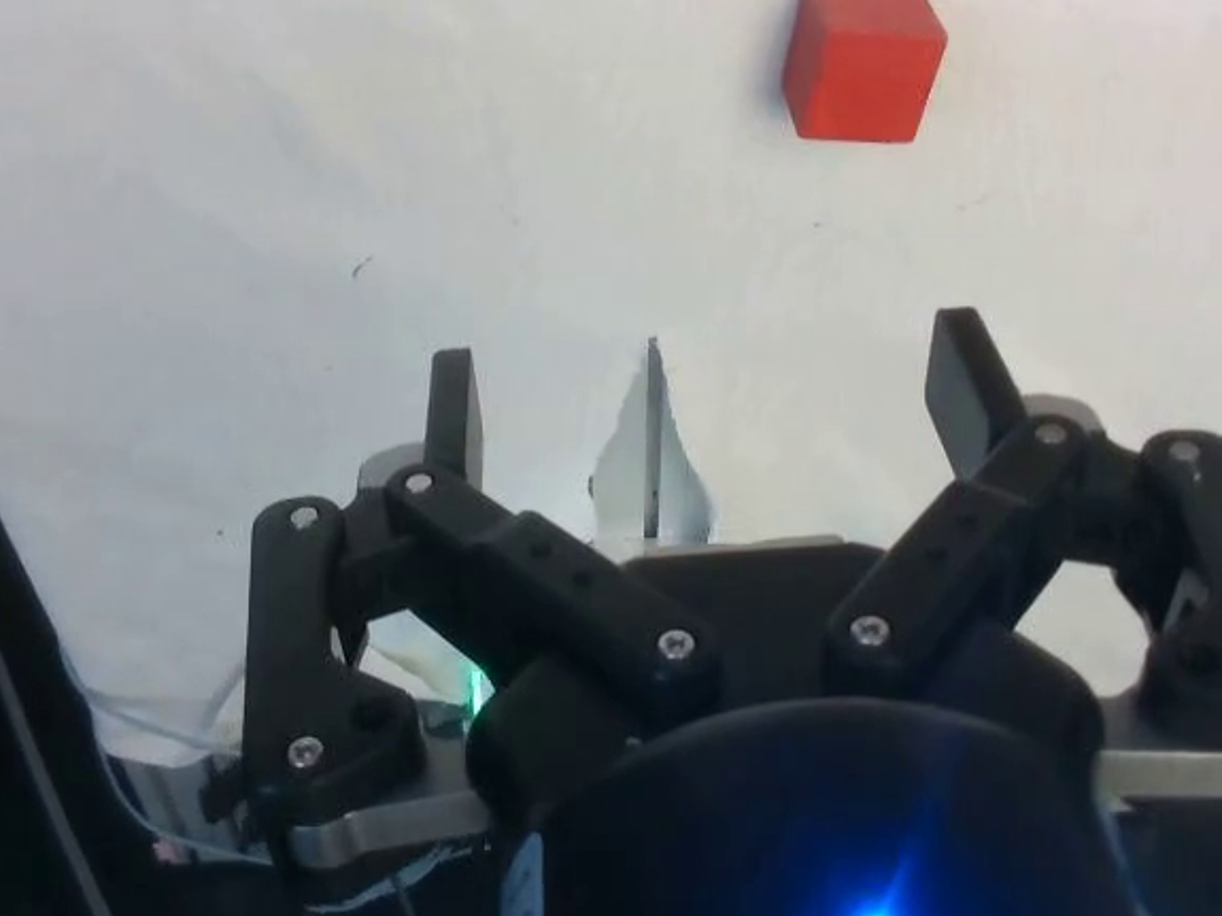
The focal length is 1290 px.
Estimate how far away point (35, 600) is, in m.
0.83
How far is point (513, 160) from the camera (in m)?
0.60
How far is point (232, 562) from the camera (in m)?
0.79
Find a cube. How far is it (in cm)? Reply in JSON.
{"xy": [863, 64], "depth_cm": 52.2}
